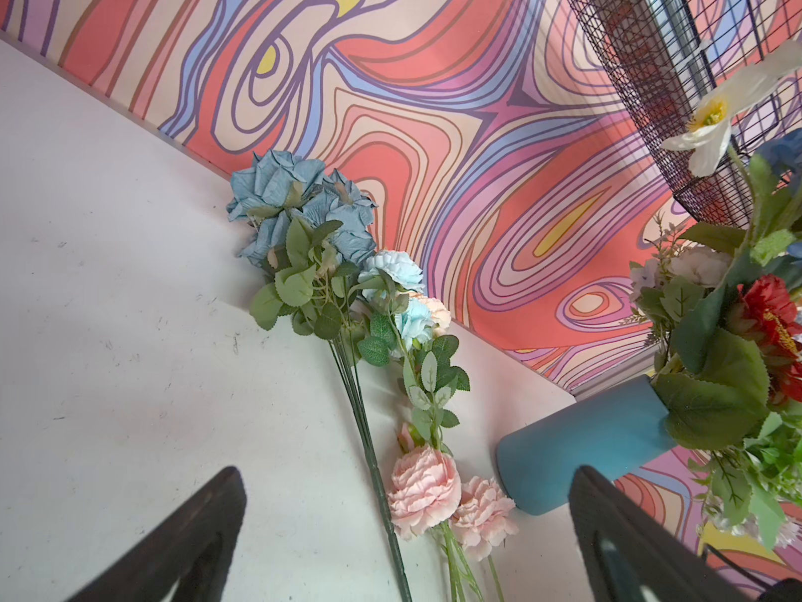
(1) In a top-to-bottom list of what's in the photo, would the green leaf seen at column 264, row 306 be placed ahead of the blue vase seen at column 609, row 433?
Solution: yes
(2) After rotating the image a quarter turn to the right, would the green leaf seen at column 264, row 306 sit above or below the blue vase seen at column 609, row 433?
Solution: above
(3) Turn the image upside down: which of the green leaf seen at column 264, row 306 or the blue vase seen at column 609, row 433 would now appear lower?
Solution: the green leaf
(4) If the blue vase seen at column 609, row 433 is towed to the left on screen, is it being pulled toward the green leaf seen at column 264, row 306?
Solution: yes
